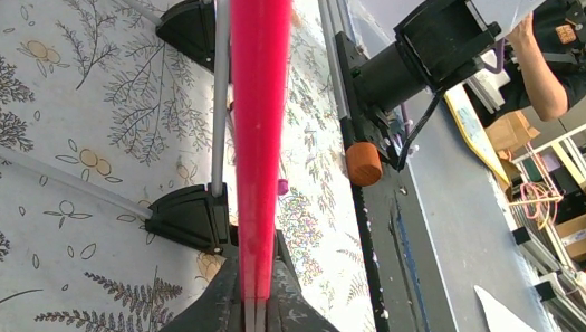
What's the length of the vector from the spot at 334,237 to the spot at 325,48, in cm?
roughly 29.0 cm
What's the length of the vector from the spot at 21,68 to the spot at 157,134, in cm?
roughly 7.5 cm
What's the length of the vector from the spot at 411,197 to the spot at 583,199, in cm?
roughly 403.3 cm
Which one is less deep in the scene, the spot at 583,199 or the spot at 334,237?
the spot at 334,237
